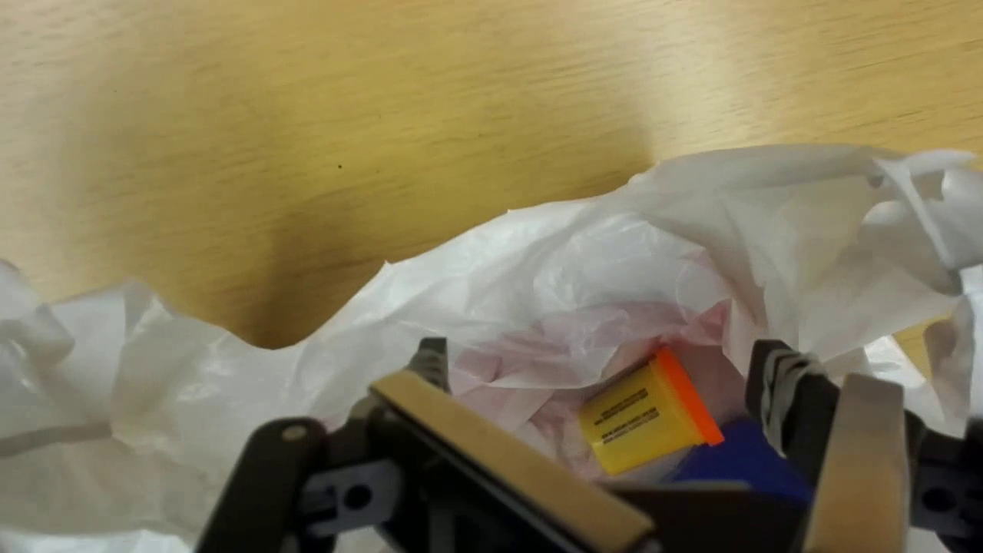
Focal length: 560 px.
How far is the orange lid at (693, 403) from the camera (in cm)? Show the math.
True size ≈ 4.7 cm
Endpoints: (659, 348), (718, 443)
Size in the image = √((718 − 659)² + (443 − 348)²) = 112 px
Distance = focal length × true size ÷ size in the image = 560 × 4.7 ÷ 112 = 23.5 cm
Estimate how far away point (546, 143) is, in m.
0.257
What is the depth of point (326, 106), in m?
0.244
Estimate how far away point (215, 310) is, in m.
0.268
